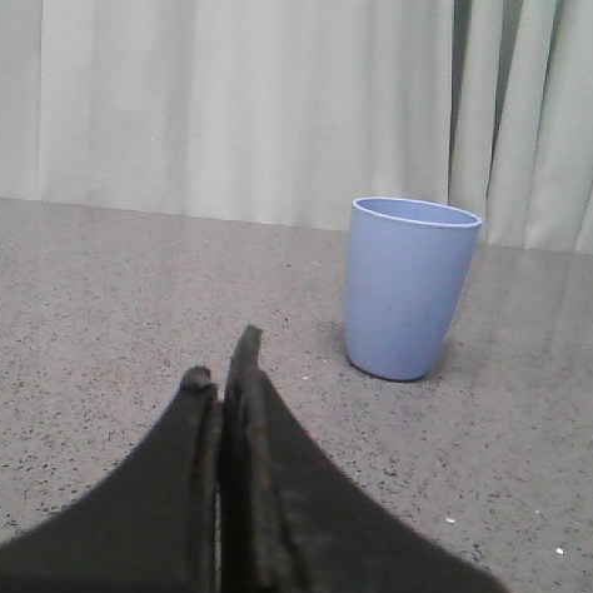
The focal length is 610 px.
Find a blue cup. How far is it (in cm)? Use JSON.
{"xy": [410, 247], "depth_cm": 35.5}
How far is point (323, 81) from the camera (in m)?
0.742
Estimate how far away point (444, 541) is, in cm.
25.5
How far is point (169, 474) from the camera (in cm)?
7.9
